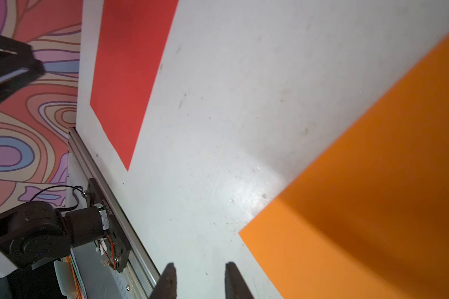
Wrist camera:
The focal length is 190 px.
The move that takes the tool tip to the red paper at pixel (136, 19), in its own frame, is 95 millimetres left, 140 millimetres up and 253 millimetres forward.
